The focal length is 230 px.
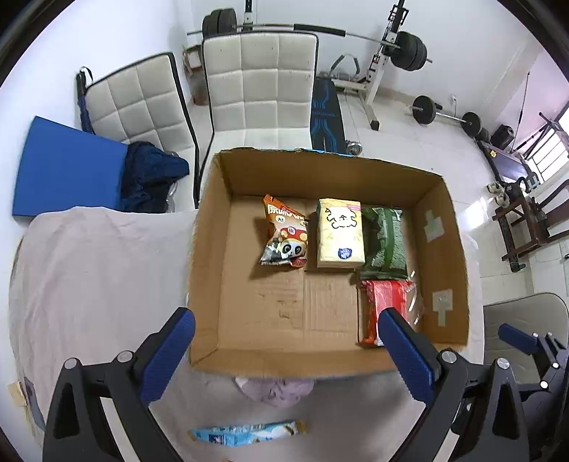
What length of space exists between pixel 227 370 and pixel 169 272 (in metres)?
0.187

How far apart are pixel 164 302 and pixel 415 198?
1.404ft

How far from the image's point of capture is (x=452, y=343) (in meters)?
0.200

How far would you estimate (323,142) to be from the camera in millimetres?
1178

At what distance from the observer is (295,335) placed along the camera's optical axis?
0.274m

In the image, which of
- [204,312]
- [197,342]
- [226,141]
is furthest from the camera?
[226,141]

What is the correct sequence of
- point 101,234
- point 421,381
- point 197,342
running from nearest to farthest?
1. point 421,381
2. point 197,342
3. point 101,234

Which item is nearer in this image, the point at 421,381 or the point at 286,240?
the point at 421,381

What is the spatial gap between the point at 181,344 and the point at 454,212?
325 millimetres

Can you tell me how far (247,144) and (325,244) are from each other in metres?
0.651

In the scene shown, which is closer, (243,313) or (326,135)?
(243,313)

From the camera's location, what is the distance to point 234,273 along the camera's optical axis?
12.08 inches

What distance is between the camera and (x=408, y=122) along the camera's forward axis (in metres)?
1.599

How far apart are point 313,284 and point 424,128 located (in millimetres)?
2063

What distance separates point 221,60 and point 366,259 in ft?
2.440

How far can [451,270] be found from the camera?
0.238m

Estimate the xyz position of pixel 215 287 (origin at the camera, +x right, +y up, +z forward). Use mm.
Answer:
(-90, -73, 277)

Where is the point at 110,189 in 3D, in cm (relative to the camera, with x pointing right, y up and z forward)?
(-57.7, 14.7, 57.5)

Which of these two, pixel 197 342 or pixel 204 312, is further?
pixel 204 312

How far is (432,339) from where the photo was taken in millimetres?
245

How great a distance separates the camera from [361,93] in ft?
5.289

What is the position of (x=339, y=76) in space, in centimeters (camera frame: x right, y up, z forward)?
(45.4, 130.2, 152.0)

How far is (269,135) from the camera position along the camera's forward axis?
82.1cm
